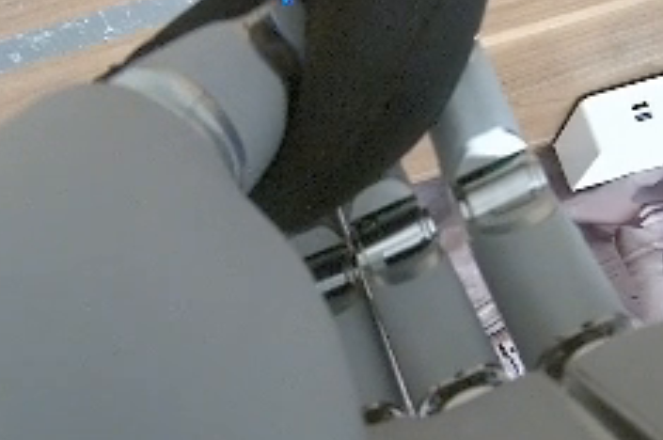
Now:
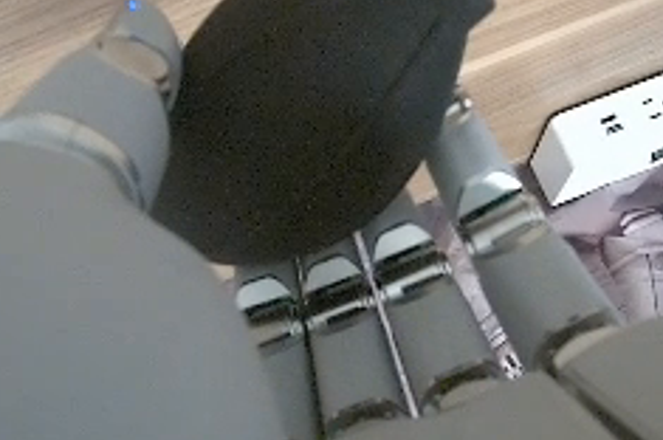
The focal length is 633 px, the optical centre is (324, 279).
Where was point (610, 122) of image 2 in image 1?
[641, 110]
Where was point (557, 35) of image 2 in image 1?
[599, 11]
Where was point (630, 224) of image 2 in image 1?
[649, 216]
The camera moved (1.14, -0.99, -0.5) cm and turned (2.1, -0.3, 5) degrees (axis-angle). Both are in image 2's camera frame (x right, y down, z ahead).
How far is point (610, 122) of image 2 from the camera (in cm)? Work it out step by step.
In image 1: (641, 110)
Lens distortion: small, but non-square pixels can throw off triangulation
Estimated depth ≈ 48.0 cm
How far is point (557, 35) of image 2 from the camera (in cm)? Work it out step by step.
In image 1: (599, 11)
Lens distortion: small, but non-square pixels can throw off triangulation
Estimated depth ≈ 39.2 cm
